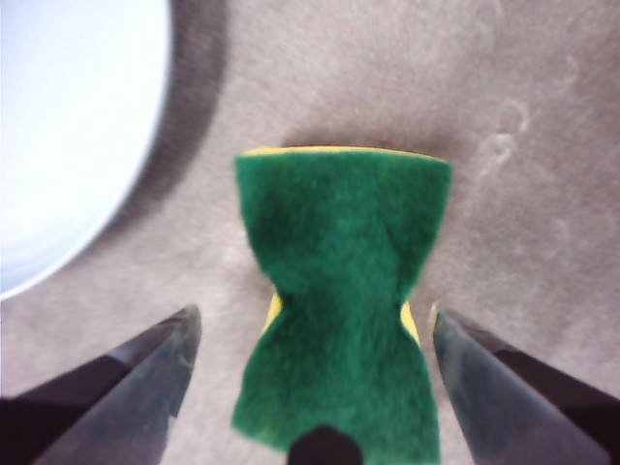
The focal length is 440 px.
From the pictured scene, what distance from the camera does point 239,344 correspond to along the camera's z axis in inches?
6.98

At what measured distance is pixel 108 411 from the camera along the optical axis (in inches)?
3.27

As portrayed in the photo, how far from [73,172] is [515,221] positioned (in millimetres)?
169

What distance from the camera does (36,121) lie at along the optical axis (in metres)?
0.172

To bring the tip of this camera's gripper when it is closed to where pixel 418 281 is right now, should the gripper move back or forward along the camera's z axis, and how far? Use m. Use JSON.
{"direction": "forward", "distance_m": 0.035}

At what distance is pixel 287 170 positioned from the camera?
0.441 feet

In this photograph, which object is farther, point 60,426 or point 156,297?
point 156,297

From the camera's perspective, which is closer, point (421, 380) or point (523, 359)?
point (523, 359)

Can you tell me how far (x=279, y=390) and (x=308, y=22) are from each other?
0.133 m

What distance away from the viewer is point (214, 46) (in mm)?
171

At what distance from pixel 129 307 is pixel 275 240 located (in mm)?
80

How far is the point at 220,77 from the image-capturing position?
0.171 metres

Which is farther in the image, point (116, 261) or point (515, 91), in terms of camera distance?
point (116, 261)

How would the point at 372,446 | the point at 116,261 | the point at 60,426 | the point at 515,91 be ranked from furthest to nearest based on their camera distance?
1. the point at 116,261
2. the point at 515,91
3. the point at 372,446
4. the point at 60,426

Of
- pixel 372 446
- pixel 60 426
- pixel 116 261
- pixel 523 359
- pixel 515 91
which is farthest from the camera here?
pixel 116 261

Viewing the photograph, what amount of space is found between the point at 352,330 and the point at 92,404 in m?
0.077

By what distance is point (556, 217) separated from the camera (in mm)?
162

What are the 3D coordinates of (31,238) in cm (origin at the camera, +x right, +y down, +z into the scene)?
(-11.2, 0.3, 17.1)

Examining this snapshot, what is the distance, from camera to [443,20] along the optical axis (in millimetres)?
161

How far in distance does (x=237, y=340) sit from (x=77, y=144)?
99 mm

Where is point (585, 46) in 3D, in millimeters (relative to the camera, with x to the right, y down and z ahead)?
(96, -66, 157)

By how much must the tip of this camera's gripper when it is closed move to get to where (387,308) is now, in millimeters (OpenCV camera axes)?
(22, -1, 5)

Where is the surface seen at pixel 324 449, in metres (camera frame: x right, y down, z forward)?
(0.001, 0.044, 0.089)

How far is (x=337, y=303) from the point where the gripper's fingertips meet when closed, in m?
0.008

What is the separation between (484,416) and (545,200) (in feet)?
0.304

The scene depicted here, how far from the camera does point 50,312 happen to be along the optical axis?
185mm

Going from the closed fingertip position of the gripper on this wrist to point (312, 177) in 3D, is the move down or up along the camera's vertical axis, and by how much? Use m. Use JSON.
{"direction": "up", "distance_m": 0.042}
